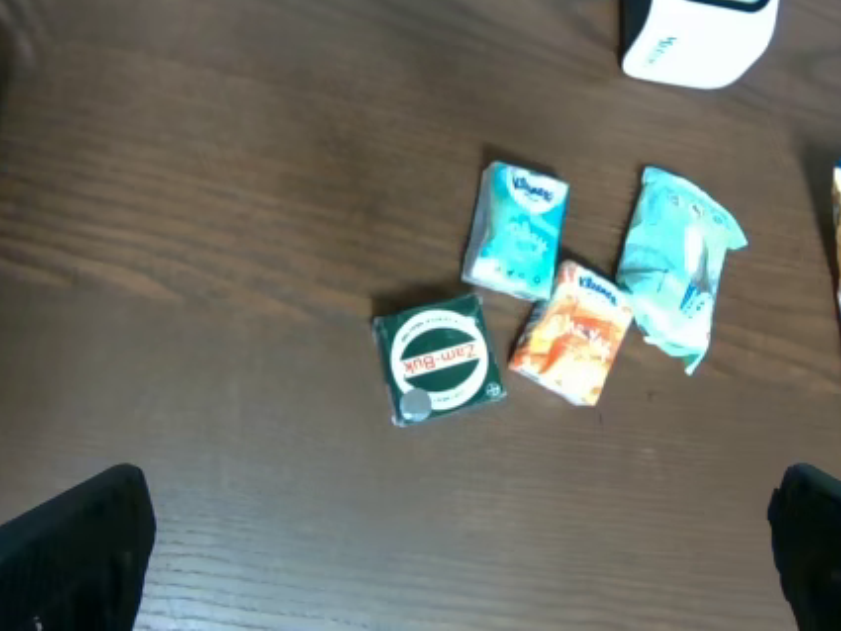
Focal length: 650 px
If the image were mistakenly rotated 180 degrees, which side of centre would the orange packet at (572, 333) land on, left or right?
left
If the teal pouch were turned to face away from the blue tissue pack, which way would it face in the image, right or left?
right
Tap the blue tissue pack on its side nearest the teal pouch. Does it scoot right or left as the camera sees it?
left
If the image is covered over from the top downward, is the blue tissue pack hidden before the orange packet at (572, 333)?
yes
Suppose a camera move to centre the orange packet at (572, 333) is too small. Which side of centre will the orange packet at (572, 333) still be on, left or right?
right
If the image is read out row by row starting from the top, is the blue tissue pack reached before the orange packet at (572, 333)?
yes
